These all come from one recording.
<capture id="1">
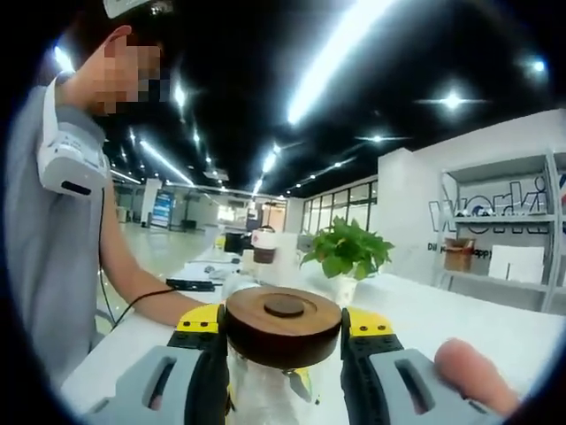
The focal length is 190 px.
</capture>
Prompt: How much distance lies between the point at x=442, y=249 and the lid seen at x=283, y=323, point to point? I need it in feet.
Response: The direct distance between the point at x=442, y=249 and the lid seen at x=283, y=323 works out to 7.8 ft.

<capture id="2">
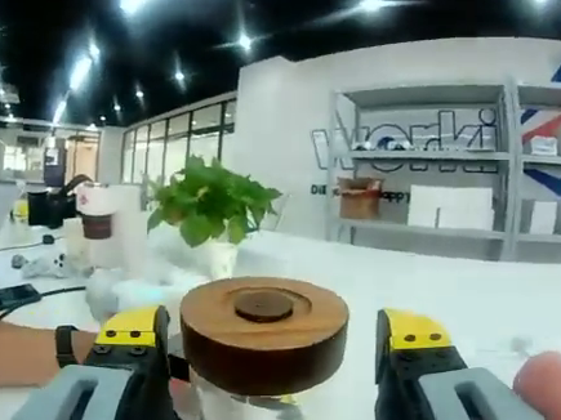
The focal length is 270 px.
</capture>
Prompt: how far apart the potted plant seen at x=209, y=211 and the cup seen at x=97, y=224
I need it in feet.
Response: As the crow flies, the potted plant seen at x=209, y=211 to the cup seen at x=97, y=224 is 1.0 ft.

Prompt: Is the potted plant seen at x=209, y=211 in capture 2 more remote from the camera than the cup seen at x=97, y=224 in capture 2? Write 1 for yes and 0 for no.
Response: 1

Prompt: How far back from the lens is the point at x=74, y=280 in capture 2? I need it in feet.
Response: From where the picture was taken, the point at x=74, y=280 in capture 2 is about 1.5 ft away.

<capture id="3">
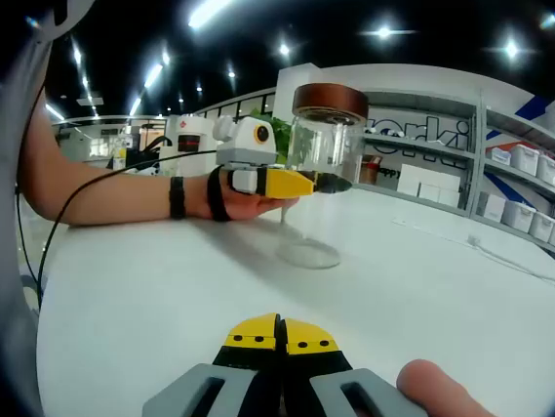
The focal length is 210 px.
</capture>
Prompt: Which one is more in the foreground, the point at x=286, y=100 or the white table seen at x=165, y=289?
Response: When the point at x=286, y=100 and the white table seen at x=165, y=289 are compared by distance to the camera, the closer is the white table seen at x=165, y=289.

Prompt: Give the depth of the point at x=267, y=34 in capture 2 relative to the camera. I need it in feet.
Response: Looking through the camera, the point at x=267, y=34 in capture 2 is about 9.2 ft away.

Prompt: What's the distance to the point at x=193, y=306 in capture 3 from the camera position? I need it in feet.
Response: Seen from the camera, the point at x=193, y=306 in capture 3 lies at a depth of 0.4 ft.

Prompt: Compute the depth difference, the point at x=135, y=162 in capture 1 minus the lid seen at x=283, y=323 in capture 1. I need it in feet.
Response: The front-to-back separation from the lid seen at x=283, y=323 in capture 1 back to the point at x=135, y=162 in capture 1 is 13.3 ft.

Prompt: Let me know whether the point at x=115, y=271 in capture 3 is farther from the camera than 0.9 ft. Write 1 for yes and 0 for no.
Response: 0

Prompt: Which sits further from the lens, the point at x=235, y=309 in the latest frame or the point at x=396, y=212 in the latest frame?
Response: In terms of distance to the camera, between the point at x=396, y=212 in the latest frame and the point at x=235, y=309 in the latest frame the larger belongs to the point at x=396, y=212 in the latest frame.

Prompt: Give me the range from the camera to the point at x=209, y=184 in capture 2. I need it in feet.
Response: The camera sees the point at x=209, y=184 in capture 2 at a depth of 2.3 ft.

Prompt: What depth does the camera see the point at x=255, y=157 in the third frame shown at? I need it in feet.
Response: The camera is separated from the point at x=255, y=157 in the third frame shown by 0.9 ft.

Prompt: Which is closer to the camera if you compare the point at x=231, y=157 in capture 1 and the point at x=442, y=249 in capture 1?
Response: Depth-wise, of the point at x=231, y=157 in capture 1 and the point at x=442, y=249 in capture 1, the nearer is the point at x=442, y=249 in capture 1.

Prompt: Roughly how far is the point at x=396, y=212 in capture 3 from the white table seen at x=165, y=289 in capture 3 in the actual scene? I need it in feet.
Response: The real-world distance between the point at x=396, y=212 in capture 3 and the white table seen at x=165, y=289 in capture 3 is approximately 2.0 ft.

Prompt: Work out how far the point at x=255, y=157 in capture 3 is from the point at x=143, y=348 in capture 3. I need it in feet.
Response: The point at x=255, y=157 in capture 3 and the point at x=143, y=348 in capture 3 are 0.8 ft apart.

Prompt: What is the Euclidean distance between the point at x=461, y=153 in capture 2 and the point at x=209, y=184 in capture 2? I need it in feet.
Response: Straight-line distance, the point at x=461, y=153 in capture 2 to the point at x=209, y=184 in capture 2: 5.6 ft.

